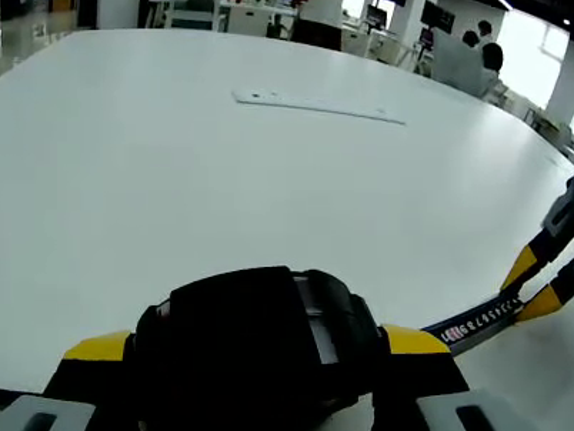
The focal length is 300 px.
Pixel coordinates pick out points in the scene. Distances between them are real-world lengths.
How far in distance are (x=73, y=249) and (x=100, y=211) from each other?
3.7 cm

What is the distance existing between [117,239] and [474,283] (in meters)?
0.269

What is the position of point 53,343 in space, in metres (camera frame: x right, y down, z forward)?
(-0.120, 0.072, 0.114)

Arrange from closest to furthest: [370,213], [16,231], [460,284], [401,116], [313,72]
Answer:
[16,231] → [460,284] → [370,213] → [401,116] → [313,72]

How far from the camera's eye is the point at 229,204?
0.222m

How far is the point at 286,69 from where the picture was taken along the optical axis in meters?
0.520

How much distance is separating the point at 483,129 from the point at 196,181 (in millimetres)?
638

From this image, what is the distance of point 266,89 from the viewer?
0.415 metres

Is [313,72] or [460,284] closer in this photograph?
[460,284]

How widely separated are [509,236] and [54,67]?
72.5cm

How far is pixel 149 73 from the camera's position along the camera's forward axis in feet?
1.291

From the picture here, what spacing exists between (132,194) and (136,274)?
73 mm

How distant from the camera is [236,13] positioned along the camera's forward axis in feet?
8.320

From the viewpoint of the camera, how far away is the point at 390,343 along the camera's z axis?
92 millimetres

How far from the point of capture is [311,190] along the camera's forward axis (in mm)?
255

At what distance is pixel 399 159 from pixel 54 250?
34.9cm

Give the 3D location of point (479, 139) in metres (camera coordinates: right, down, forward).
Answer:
(0.380, -0.139, 0.494)

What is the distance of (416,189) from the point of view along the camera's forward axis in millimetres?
295

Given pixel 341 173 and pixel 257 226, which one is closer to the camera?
pixel 257 226

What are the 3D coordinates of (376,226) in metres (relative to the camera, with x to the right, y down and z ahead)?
(0.072, 0.010, 0.239)

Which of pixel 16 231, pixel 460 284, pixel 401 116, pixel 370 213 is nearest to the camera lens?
pixel 16 231

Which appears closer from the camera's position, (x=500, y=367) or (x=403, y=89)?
(x=500, y=367)

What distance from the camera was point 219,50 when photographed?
0.554 metres
